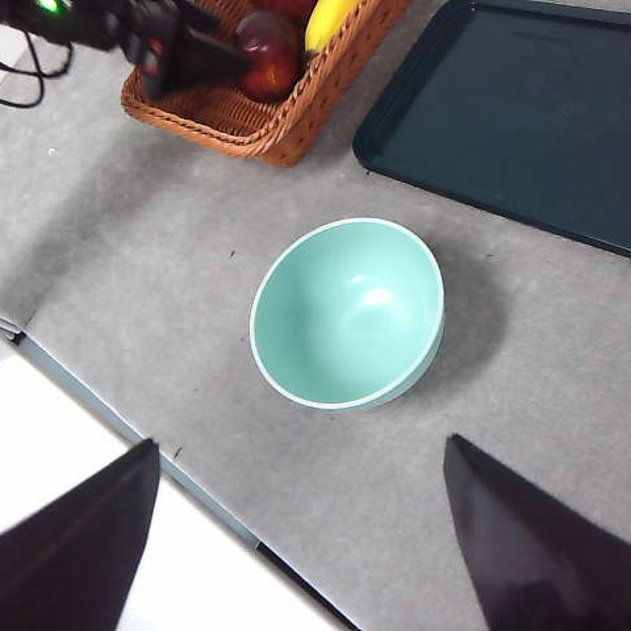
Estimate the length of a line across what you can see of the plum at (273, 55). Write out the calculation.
Physical size ≈ 4.3 cm
Endpoints: (246, 55), (301, 55)
Apparent size = 301 - 246 = 55 px
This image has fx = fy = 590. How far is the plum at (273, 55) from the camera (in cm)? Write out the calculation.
Distance = focal length · physical size / apparent size = 590 · 4.3 / 55 = 46.1 cm
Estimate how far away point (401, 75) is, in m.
0.461
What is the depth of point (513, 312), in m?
0.355
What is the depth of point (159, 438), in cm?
43.0
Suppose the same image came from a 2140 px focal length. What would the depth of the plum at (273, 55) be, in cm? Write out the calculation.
Distance = focal length · physical size / apparent size = 2140 · 4.3 / 55 = 167.3 cm
